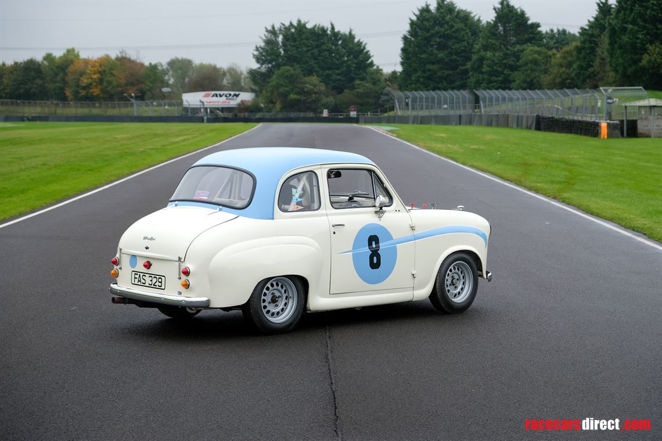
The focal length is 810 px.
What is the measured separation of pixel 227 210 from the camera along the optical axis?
741cm

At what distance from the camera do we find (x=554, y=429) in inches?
203

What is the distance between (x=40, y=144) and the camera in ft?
131

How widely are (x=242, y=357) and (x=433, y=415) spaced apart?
1896 mm

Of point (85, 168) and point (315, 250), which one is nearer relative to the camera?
point (315, 250)

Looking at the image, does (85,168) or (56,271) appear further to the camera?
(85,168)

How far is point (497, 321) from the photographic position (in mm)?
8094

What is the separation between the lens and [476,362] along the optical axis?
6.60 meters

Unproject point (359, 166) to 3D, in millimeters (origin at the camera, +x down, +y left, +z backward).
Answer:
(-543, -289, -8188)

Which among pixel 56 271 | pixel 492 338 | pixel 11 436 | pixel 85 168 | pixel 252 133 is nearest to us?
pixel 11 436

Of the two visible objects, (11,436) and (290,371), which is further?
(290,371)

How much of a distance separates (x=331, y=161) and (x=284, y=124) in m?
60.2

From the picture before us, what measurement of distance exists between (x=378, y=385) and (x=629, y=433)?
69.5 inches

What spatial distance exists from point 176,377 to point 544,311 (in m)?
4.19

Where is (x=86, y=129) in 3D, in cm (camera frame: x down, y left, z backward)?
(-629, 1685, -5616)

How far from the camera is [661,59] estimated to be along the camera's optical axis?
75062mm

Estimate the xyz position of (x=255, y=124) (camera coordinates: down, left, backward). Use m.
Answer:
(-7.68, 6.07, -65.19)

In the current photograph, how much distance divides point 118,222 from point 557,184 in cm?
1275

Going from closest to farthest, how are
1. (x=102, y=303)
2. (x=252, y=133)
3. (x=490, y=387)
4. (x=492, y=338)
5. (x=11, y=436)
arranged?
(x=11, y=436)
(x=490, y=387)
(x=492, y=338)
(x=102, y=303)
(x=252, y=133)

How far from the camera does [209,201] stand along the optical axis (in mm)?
7672

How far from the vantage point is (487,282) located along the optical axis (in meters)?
10.0

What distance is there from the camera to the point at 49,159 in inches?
1185

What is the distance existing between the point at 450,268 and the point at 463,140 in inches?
1299
